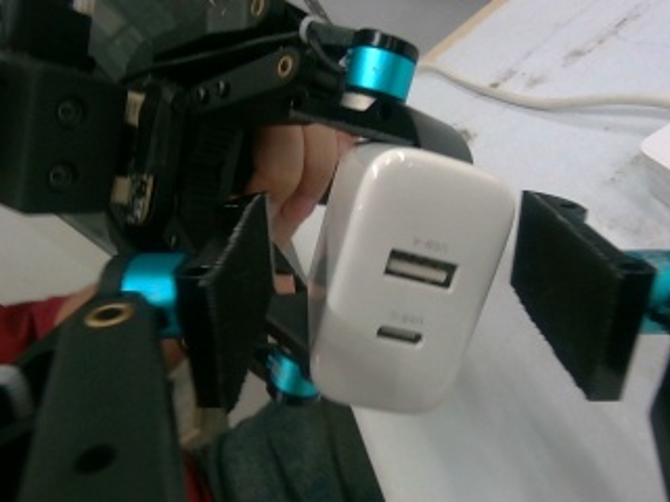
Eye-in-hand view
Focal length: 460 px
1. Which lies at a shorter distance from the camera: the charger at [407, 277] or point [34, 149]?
the charger at [407, 277]
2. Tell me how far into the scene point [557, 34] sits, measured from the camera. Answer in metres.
0.379 metres
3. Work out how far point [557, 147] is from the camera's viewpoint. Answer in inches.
11.2 inches
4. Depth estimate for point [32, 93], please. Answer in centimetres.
13.3 centimetres
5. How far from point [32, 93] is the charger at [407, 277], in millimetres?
119 millimetres
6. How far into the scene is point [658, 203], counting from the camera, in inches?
8.4 inches
